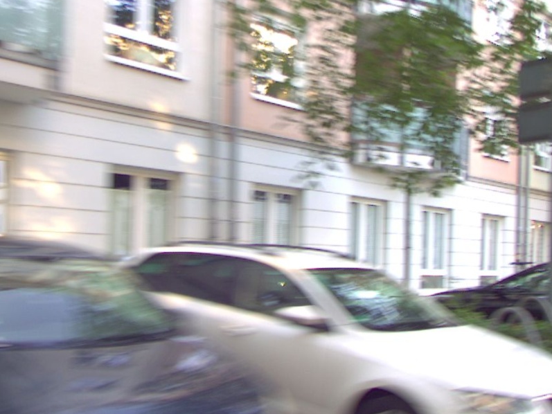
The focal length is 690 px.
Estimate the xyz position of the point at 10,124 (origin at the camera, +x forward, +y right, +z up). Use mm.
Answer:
(8686, -3463, 1047)

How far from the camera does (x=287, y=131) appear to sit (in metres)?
12.7

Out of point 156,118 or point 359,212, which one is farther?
point 359,212

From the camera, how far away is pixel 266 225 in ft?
41.2

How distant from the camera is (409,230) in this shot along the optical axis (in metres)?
15.6

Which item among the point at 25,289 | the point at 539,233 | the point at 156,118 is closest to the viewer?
the point at 25,289

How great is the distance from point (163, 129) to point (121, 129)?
772 millimetres

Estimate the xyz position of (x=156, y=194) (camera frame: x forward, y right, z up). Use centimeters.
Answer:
(1070, -188, 20)

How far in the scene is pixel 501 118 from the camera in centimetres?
1100

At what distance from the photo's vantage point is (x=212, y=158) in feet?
36.9

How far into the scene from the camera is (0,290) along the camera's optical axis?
5.27 m

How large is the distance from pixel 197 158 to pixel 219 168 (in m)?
0.47

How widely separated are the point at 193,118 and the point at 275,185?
2341mm

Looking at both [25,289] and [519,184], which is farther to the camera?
[519,184]

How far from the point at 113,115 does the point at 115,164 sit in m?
0.70

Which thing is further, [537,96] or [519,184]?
[519,184]

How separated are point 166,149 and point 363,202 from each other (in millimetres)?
5456

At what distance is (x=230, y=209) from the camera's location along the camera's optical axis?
455 inches

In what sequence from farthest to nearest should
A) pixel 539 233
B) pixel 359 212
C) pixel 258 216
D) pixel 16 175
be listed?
pixel 539 233
pixel 359 212
pixel 258 216
pixel 16 175

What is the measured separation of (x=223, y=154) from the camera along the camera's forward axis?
37.6 feet

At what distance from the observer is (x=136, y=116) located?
10.2 m

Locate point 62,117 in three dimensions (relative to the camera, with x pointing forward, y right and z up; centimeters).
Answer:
(927, -294, 119)

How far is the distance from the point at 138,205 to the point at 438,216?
8.85m
